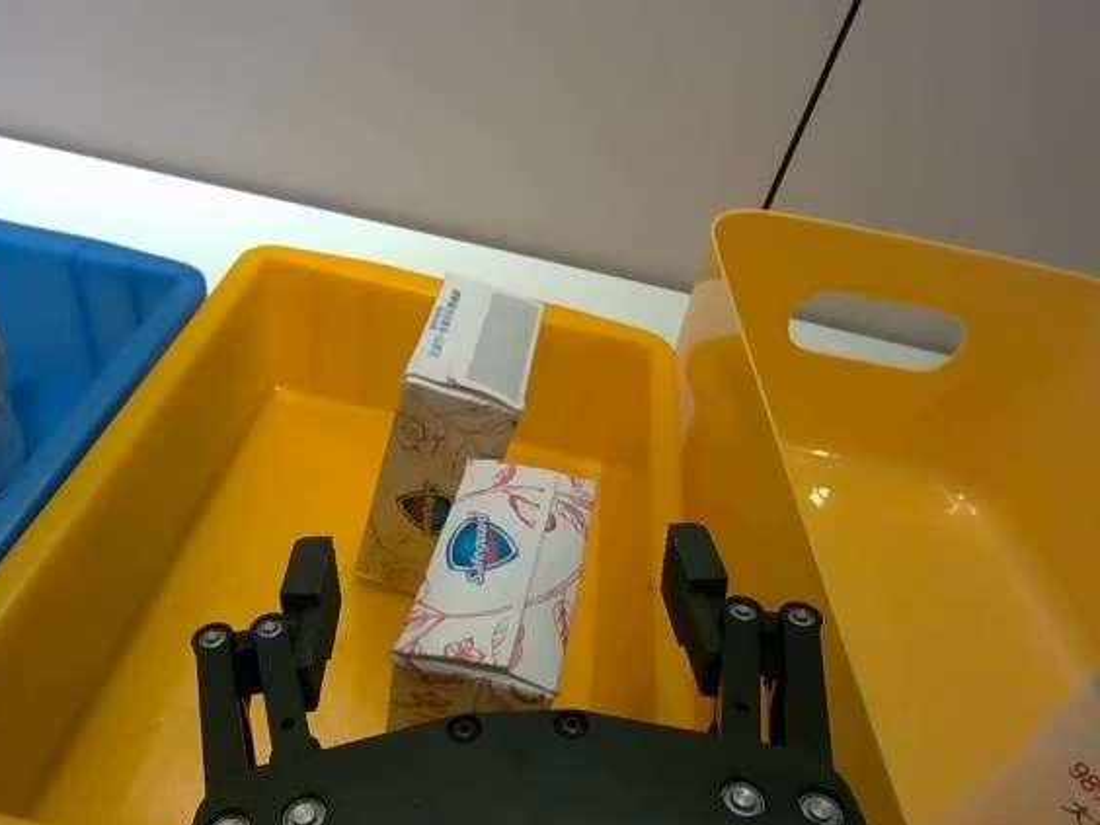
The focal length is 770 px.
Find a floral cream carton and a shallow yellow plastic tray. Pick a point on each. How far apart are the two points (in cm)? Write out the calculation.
Floral cream carton: pixel (447, 389), depth ≈ 21.3 cm
Shallow yellow plastic tray: pixel (28, 775), depth ≈ 19.8 cm
Offset in the image plane ≈ 14.9 cm
Depth offset = 21.3 − 19.8 = 1.5 cm
Straight-line distance = √(offset in the image plane² + depth offset²) = √(14.9² + 1.5²) = 15.0 cm
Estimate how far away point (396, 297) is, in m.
0.307
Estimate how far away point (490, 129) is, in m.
0.414
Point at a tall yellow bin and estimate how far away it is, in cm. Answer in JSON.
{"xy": [919, 502], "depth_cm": 36.9}
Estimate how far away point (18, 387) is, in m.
0.324
